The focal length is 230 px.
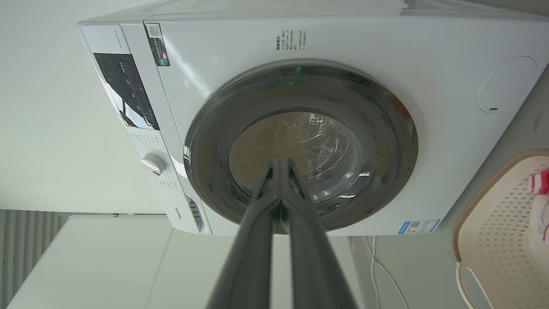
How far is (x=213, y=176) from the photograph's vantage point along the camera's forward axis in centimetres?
52.3

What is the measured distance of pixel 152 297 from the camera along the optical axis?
1164 millimetres

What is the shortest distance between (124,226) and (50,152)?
60.8 cm

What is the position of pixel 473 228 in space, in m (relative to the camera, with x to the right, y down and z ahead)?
(0.413, 0.154, 0.455)

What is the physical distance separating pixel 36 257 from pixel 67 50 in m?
1.41

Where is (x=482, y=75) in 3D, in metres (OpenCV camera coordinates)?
(0.375, -0.143, 0.392)

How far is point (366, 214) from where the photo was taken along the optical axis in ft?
1.97

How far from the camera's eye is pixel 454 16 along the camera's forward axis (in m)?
0.34

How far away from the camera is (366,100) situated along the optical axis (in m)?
0.38

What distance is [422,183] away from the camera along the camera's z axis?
568 millimetres

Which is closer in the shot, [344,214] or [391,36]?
[391,36]

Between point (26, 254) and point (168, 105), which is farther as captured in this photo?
point (26, 254)

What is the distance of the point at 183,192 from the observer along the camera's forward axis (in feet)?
1.98

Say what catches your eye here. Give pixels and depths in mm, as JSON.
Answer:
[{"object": "washing machine", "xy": [351, 40], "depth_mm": 355}, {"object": "cream laundry basket", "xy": [495, 227], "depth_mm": 448}]

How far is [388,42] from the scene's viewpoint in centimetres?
35.7

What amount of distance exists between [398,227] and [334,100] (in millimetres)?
530

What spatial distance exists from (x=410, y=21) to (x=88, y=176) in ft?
5.43

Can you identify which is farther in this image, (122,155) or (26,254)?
(26,254)
